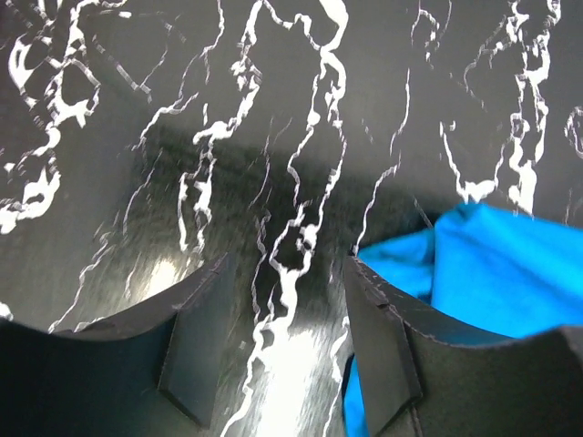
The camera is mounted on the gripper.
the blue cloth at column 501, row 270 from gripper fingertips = 12.9 cm
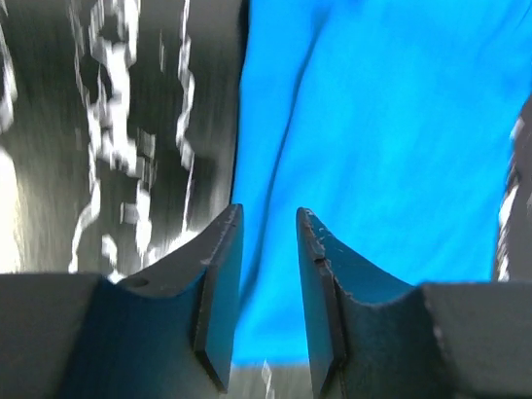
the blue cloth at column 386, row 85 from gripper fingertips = 15.4 cm
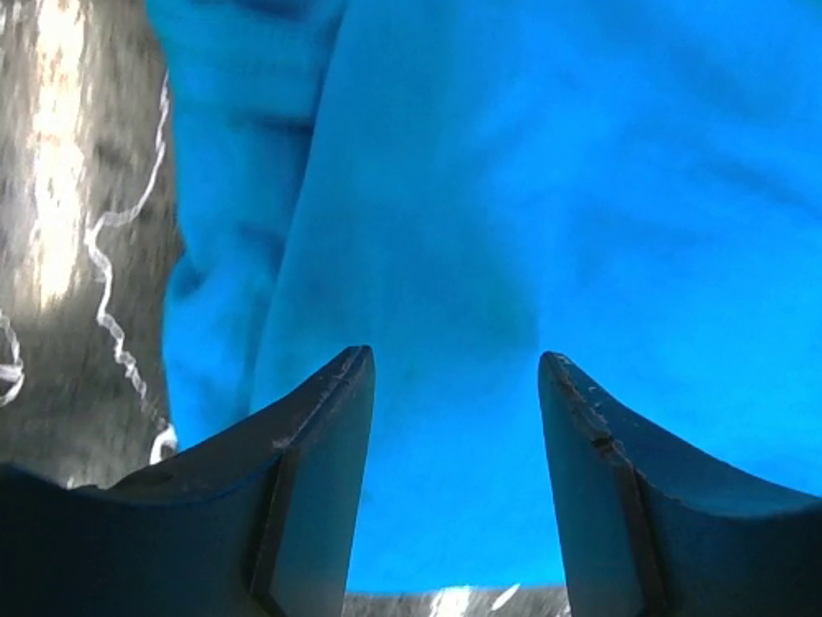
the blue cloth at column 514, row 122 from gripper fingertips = 5.7 cm
